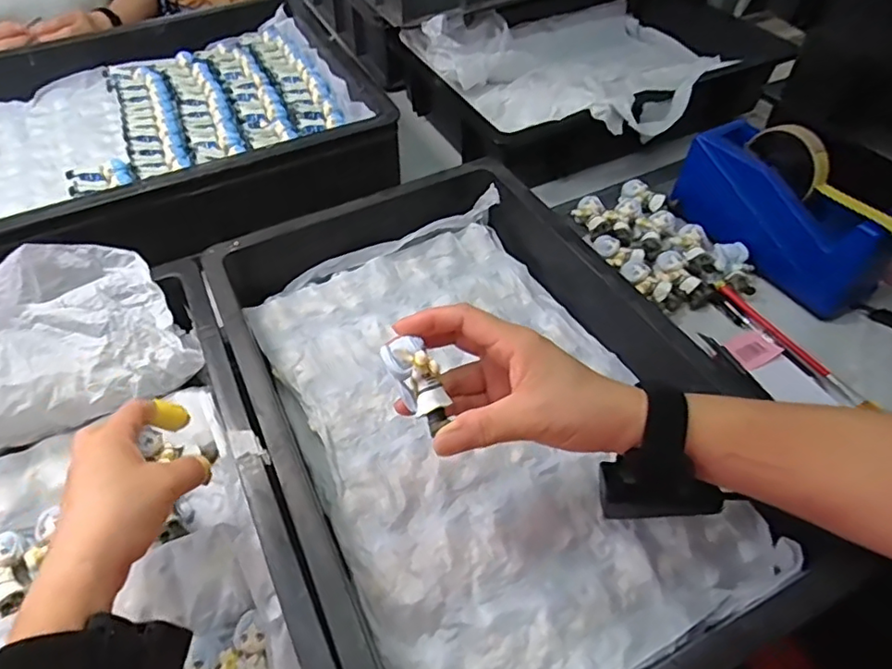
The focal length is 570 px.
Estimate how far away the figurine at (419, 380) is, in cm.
33.4
